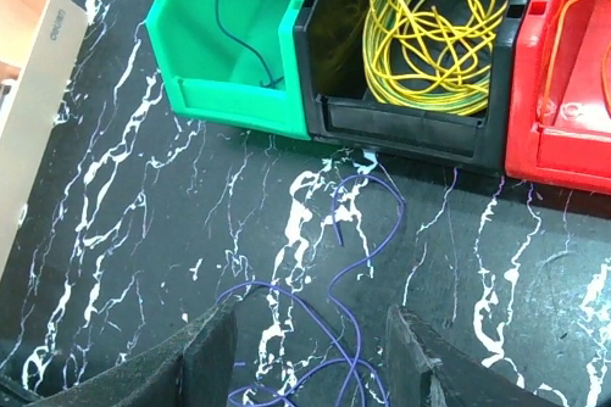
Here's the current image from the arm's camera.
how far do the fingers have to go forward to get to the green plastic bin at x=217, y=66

The green plastic bin at x=217, y=66 lies ahead of the gripper tips, along the gripper axis, by 27.7 centimeters.

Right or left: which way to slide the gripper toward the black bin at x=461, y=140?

With respect to the fingers, the black bin at x=461, y=140 is located on the right.

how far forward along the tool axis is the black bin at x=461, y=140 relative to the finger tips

The black bin at x=461, y=140 lies ahead of the gripper tips, along the gripper axis, by 13.4 centimeters.

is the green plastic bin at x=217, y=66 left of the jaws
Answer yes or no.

Yes.

